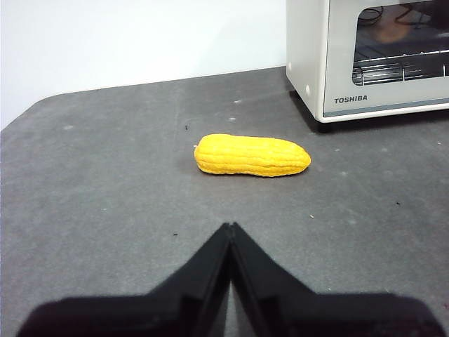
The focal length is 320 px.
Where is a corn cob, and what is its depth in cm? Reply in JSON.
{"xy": [252, 155], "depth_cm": 36.0}
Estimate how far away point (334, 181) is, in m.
0.352
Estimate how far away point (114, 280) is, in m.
0.270
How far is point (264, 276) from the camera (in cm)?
8.6
